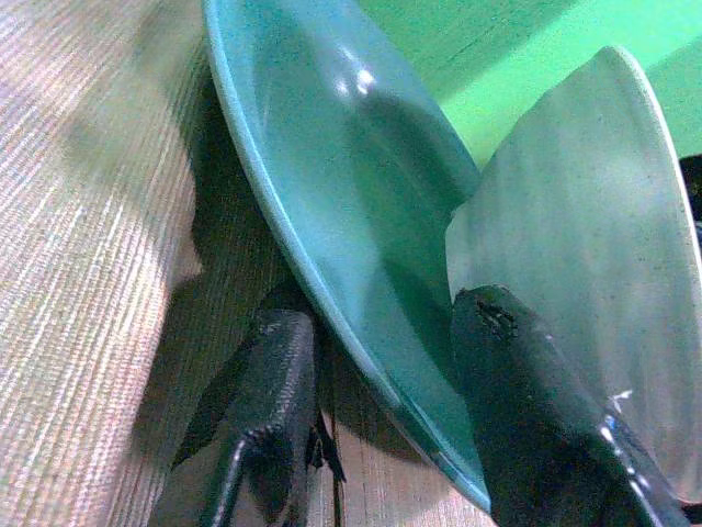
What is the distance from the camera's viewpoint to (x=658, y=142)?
0.108 metres

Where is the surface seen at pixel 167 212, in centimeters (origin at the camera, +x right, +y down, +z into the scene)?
(-4.0, -1.1, 9.4)

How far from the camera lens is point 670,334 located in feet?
0.323

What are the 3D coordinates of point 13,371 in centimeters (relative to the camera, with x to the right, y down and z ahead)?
(-4.9, 1.6, 6.4)

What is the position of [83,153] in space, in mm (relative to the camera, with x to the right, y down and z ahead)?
(-55, -22, 89)

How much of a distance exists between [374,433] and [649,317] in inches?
2.84

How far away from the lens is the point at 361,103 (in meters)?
0.215

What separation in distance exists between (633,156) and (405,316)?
7.8 centimetres

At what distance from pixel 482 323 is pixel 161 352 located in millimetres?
63

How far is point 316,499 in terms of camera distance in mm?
98

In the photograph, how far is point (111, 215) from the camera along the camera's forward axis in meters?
0.085

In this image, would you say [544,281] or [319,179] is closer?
[544,281]

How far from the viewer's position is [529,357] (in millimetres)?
70

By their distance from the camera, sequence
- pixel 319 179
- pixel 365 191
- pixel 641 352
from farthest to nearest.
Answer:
1. pixel 365 191
2. pixel 319 179
3. pixel 641 352

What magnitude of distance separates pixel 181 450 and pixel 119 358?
2.2cm

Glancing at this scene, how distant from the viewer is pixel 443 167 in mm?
248

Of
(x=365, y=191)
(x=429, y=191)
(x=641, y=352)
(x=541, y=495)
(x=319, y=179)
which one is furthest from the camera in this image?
(x=429, y=191)

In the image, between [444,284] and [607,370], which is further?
[444,284]

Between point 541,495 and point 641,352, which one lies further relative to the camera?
point 641,352

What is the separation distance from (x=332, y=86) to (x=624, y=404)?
16.3cm

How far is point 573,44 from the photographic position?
0.336m

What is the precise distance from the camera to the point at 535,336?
73 mm
